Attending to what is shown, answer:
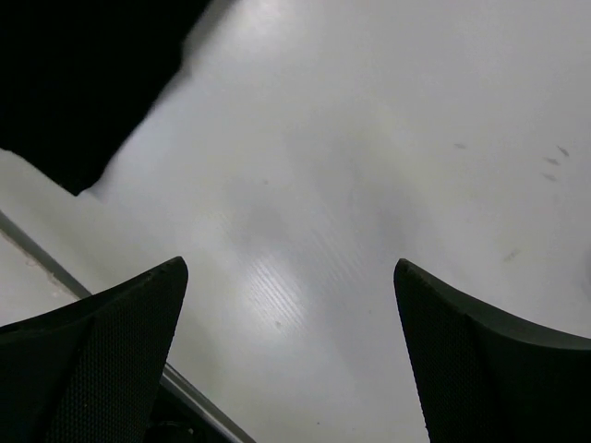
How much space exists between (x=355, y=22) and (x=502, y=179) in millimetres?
176

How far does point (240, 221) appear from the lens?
0.31 metres

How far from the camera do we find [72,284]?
0.33m

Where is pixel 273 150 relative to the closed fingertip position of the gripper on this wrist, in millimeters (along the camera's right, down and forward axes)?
(-18, -74, 142)

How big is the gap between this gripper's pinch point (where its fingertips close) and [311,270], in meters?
0.18

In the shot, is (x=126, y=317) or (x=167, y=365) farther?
(x=167, y=365)

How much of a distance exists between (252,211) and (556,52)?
26.6 cm

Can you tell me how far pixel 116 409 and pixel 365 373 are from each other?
32.3 cm

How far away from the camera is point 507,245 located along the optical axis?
1.075ft

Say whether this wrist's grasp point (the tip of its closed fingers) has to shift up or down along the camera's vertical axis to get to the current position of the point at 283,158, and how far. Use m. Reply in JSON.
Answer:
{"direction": "up", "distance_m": 0.068}

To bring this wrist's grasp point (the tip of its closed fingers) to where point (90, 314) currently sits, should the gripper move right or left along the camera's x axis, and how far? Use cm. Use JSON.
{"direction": "left", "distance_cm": 4.5}

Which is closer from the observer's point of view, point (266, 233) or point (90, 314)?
point (90, 314)

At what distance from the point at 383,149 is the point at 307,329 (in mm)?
186

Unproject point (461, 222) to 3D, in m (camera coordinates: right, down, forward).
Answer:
(0.139, 0.003, 0.318)

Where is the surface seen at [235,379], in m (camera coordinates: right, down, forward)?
(-0.071, 0.167, 0.374)

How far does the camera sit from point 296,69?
270mm

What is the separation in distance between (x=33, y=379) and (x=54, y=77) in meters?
0.27

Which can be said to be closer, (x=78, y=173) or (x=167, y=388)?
(x=78, y=173)

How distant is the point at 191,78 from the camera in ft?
0.89

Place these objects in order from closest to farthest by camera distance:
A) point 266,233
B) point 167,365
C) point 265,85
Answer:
point 265,85 → point 266,233 → point 167,365

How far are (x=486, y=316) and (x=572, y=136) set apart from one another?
0.944 ft

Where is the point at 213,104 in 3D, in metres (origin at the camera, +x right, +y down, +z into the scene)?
(-0.069, -0.088, 0.277)

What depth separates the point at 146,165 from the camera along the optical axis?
0.29 m

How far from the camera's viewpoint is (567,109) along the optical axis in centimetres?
28.6

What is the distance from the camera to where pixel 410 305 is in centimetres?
12.4

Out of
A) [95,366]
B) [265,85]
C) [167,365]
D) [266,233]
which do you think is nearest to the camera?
[95,366]

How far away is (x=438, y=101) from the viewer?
0.28 metres
